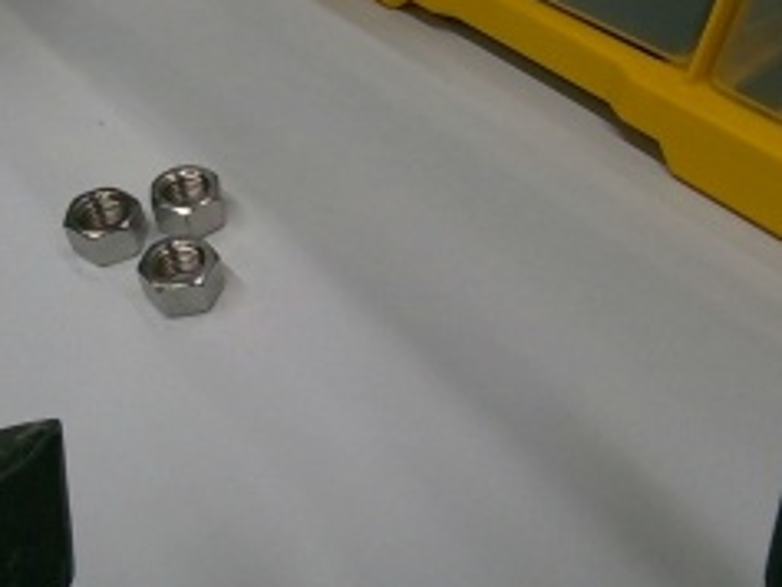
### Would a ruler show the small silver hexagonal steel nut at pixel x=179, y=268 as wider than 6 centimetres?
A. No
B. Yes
A.

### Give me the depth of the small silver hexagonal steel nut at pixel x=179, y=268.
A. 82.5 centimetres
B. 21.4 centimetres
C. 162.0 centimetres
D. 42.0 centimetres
B.

